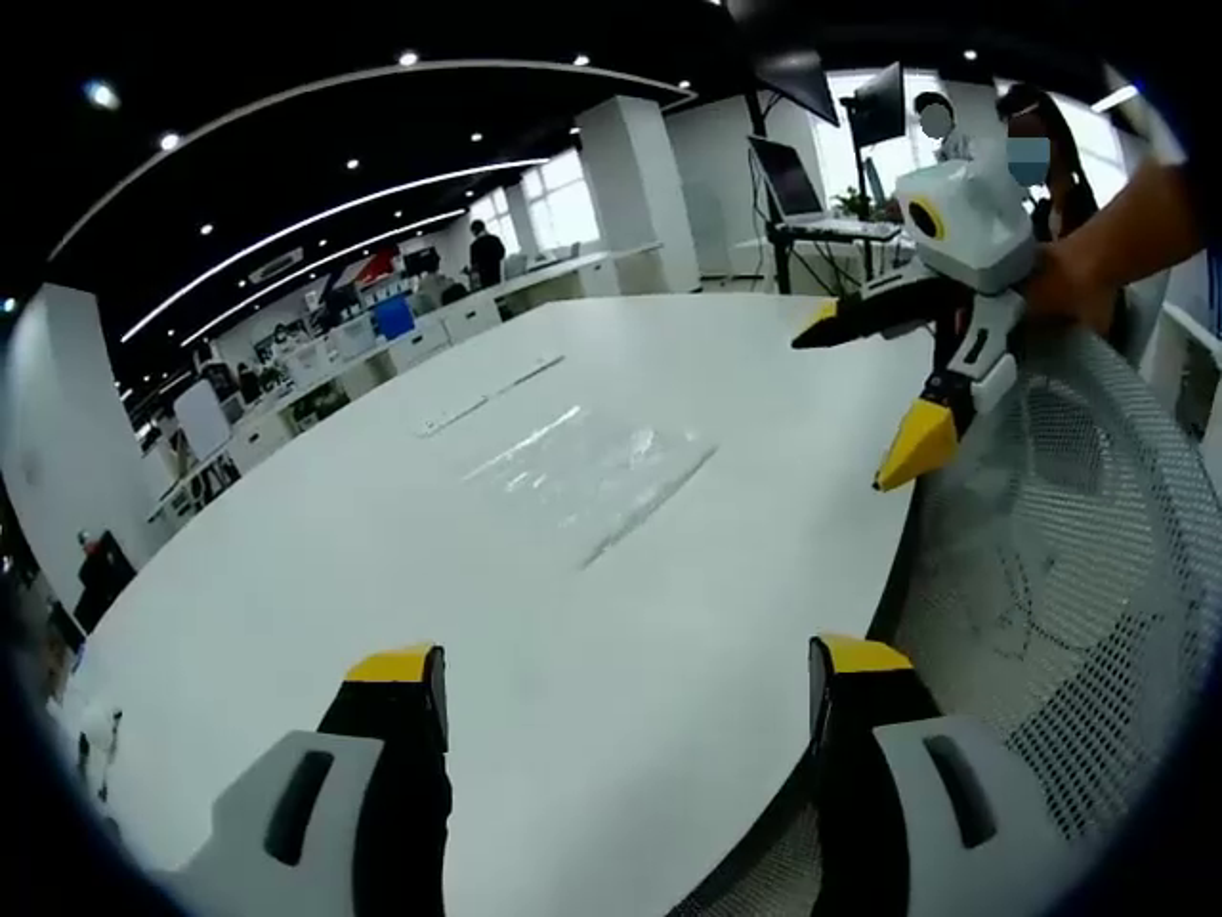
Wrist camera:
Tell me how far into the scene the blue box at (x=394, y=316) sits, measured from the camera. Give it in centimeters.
219
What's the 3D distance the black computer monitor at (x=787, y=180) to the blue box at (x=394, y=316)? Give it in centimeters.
236
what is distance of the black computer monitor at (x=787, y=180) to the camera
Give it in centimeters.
79
